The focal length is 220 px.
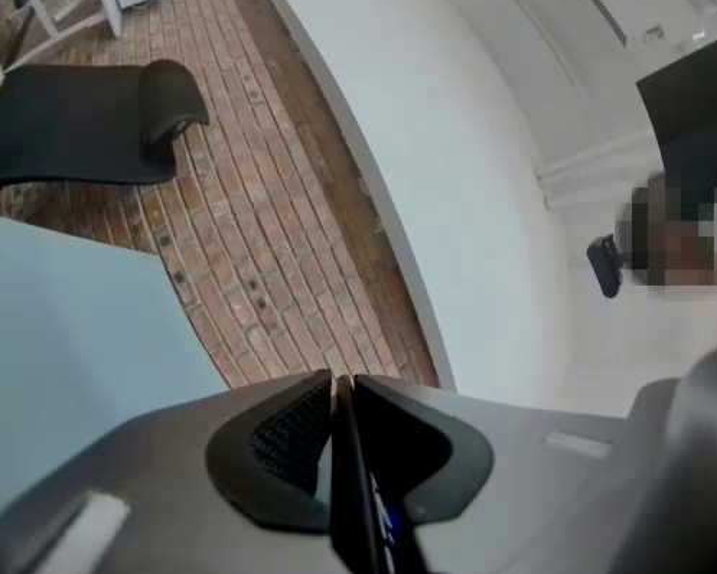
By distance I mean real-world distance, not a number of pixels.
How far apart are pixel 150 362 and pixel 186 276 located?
30.3 cm

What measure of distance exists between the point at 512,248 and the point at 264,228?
3.577ft

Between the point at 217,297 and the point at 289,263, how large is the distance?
0.23 metres

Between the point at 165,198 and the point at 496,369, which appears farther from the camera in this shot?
the point at 496,369

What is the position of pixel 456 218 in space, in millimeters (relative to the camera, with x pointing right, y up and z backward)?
(363, 247, -746)

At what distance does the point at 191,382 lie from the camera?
37.2 centimetres

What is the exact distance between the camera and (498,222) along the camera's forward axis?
0.88m

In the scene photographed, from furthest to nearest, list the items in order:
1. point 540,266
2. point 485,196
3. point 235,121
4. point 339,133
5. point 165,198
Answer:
point 540,266 → point 485,196 → point 339,133 → point 235,121 → point 165,198

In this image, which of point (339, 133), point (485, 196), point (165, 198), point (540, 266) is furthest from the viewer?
point (540, 266)

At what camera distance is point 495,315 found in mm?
881

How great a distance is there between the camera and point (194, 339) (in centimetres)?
49.0

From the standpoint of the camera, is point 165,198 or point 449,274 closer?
point 165,198

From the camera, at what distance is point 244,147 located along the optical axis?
53.8 cm

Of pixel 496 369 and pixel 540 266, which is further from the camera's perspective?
pixel 540 266

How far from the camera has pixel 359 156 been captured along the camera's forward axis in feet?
2.09

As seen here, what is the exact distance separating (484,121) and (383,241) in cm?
87.7

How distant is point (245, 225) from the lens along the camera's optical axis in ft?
1.85

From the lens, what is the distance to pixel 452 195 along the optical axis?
0.74 m

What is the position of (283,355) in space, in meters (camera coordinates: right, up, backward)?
(-0.226, -0.212, -0.633)

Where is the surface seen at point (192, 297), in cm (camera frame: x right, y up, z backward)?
(-45.1, -3.7, -50.7)

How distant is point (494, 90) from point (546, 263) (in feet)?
3.76

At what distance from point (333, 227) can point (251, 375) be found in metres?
0.53

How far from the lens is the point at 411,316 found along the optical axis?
84.7 centimetres
